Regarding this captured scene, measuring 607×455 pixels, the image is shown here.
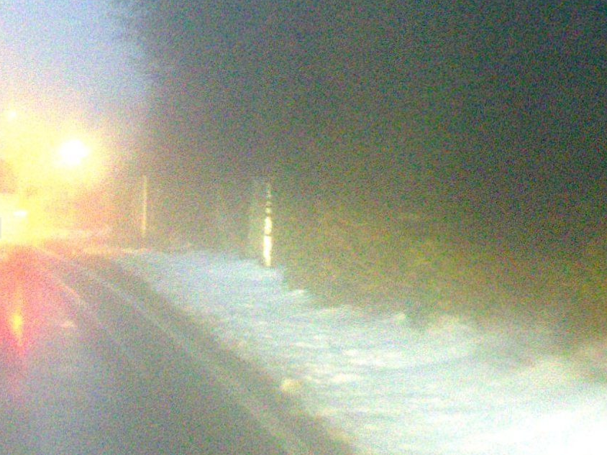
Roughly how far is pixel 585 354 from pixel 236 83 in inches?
661

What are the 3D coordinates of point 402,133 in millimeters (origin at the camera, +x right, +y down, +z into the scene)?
(648, -612, 16196)

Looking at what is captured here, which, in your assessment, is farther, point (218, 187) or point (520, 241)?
point (218, 187)

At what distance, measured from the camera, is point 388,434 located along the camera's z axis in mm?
13183

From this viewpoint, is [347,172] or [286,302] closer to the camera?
[347,172]

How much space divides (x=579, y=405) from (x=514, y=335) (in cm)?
123

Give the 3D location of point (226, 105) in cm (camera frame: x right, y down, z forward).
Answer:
(-103, -162, 3289)

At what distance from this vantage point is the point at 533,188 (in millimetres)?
13415

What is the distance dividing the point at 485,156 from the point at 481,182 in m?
0.19

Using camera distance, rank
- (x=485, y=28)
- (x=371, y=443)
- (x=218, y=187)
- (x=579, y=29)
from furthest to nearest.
(x=218, y=187)
(x=485, y=28)
(x=371, y=443)
(x=579, y=29)

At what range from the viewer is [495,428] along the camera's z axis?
13.0 meters

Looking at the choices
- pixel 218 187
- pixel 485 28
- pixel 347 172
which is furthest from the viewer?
pixel 218 187

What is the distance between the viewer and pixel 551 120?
1342cm

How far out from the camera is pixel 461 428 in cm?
1323

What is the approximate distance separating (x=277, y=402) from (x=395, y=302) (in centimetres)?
509

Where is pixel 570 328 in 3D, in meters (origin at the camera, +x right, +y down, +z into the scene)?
(1.54, 0.58, 14.43)

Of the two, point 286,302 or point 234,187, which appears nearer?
point 286,302

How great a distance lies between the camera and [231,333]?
2026 centimetres

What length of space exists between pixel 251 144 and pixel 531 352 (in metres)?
16.5

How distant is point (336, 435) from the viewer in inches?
515

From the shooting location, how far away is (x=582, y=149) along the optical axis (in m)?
14.7

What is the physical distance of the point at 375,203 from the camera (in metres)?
18.7

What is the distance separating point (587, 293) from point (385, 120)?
154 inches
